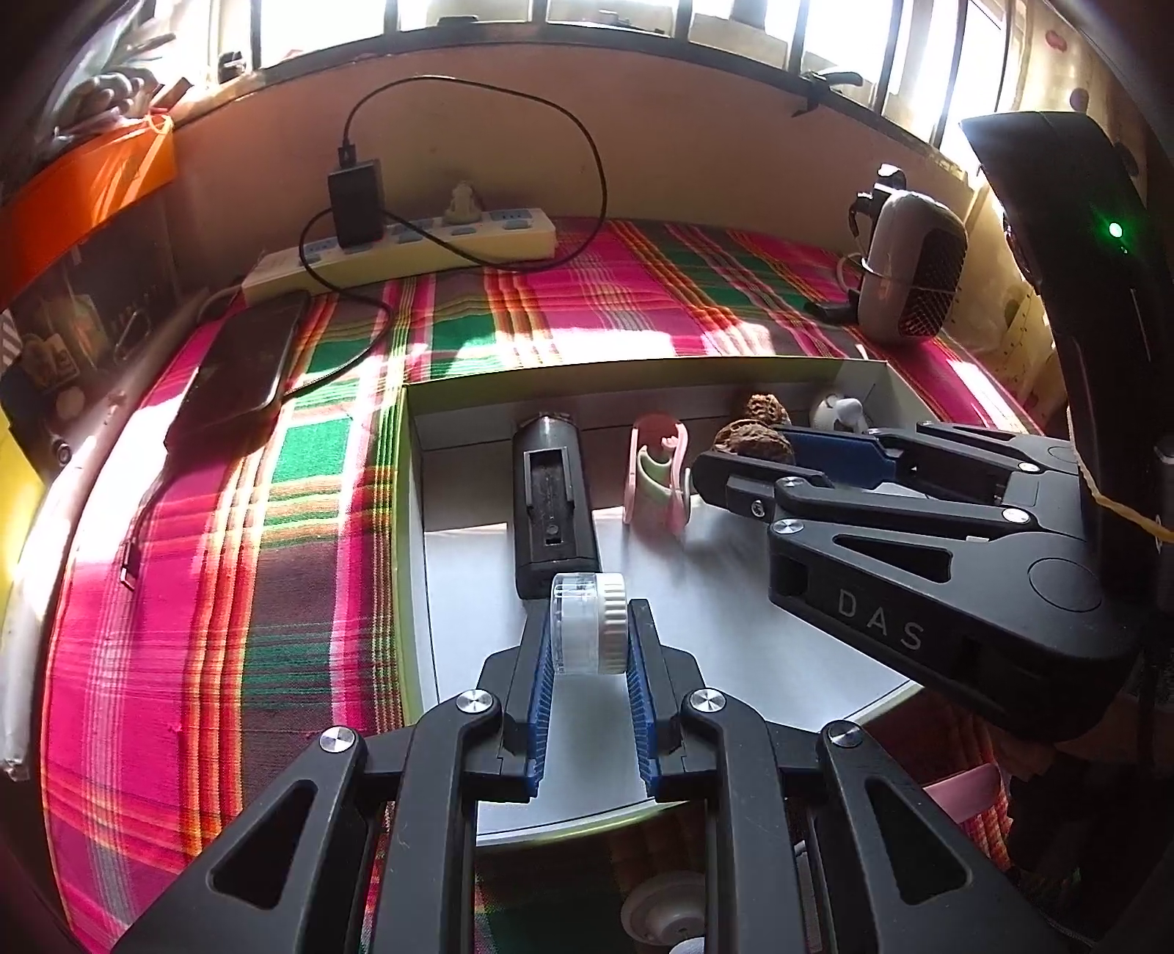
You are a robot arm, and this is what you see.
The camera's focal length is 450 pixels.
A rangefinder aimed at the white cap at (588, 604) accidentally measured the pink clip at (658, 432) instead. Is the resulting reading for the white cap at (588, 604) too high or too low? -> too high
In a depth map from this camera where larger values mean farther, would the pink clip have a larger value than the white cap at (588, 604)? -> yes
